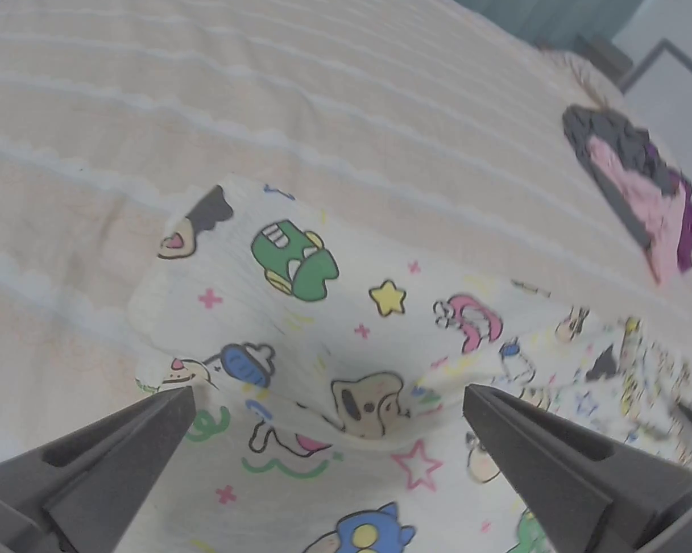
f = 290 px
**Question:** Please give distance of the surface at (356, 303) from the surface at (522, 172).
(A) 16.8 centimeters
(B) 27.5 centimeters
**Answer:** B

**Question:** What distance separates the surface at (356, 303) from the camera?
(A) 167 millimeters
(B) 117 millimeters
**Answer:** A

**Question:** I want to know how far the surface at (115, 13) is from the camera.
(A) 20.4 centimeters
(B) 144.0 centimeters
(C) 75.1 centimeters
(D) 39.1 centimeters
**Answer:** A

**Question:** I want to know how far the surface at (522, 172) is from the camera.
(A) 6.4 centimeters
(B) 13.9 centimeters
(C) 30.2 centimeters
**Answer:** C

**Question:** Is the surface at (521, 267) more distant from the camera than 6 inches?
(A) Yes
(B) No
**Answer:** A

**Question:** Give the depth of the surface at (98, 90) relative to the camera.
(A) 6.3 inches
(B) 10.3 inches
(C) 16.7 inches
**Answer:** A

